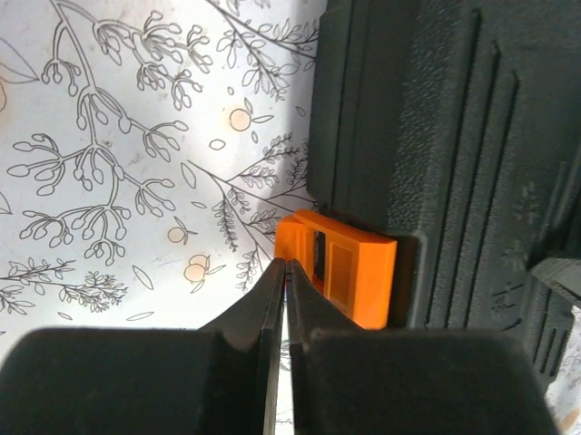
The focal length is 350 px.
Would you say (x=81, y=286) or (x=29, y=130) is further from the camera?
(x=81, y=286)

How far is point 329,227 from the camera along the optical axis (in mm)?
133

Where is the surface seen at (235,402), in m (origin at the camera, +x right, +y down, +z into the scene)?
(-0.007, 0.023, 0.045)

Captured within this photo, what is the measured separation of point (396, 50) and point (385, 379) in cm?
10.1

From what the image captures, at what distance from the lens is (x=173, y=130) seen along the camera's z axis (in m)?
0.13

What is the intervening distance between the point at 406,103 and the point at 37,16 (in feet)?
0.38

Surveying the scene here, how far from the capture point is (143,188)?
0.14m

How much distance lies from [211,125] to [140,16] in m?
0.04

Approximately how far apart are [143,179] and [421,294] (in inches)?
4.39

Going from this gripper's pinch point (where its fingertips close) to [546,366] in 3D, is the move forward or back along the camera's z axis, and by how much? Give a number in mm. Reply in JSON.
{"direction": "forward", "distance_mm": 47}

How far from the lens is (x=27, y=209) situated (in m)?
0.12

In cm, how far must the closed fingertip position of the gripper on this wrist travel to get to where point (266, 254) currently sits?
2.1

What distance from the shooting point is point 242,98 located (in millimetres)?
140

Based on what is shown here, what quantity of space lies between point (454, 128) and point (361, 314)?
70 millimetres

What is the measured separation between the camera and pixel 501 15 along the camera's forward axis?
0.10 meters

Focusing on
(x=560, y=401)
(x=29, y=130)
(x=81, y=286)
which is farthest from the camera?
(x=560, y=401)

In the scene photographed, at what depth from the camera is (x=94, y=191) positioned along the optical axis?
128 mm

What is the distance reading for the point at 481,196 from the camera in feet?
0.42

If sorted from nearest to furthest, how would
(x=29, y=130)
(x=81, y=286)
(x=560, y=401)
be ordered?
(x=29, y=130), (x=81, y=286), (x=560, y=401)

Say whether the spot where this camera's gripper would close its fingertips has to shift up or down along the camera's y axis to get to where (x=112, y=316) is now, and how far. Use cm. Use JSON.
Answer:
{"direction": "down", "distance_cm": 2.1}

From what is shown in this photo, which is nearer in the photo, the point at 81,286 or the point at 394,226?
the point at 394,226

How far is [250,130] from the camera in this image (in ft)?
0.48

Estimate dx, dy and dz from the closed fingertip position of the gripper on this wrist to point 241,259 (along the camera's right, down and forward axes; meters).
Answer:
(-0.020, -0.001, 0.015)

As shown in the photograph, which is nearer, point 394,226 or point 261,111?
point 394,226

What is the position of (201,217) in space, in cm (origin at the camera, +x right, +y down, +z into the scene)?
(-3.8, -0.2, 14.9)

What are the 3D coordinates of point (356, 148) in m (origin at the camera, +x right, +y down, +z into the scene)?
(0.022, -0.026, 0.124)

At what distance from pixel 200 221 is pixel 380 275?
7.7cm
